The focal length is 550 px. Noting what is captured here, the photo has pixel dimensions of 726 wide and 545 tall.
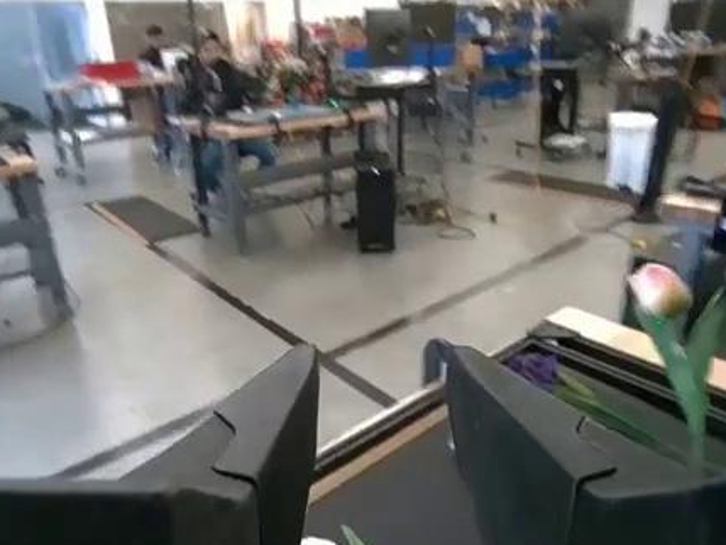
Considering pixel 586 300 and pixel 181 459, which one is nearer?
pixel 181 459

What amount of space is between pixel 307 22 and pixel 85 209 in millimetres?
2657

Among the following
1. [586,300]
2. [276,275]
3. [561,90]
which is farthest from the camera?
[561,90]

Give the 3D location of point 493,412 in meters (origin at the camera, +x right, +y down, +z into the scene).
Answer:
(0.019, 0.021, 0.082)

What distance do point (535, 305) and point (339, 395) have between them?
132.0 cm

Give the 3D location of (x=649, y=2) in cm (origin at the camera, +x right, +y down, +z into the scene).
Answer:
(236.4, -223.6, 464.0)

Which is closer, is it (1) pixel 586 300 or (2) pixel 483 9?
(1) pixel 586 300

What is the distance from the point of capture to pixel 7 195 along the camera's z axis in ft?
9.694

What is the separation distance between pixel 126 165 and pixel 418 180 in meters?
3.175

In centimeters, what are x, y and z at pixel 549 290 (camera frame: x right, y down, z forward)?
(108.5, 10.5, 325.8)

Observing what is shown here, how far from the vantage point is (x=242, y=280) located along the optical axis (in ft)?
11.559

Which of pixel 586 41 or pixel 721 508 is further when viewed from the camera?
pixel 586 41

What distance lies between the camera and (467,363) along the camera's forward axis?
0.095 m

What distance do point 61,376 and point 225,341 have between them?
79.1cm

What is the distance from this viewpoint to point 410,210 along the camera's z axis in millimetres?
4637

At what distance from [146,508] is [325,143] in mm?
4282

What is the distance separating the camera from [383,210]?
378.4 cm

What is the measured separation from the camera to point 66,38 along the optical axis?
4.378m

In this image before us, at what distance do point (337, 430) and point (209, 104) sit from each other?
9.062ft

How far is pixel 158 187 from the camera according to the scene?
218.04 inches

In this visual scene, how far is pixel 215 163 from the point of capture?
4098 millimetres

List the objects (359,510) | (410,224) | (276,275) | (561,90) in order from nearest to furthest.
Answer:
(359,510), (276,275), (410,224), (561,90)

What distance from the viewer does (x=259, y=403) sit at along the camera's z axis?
0.076 m
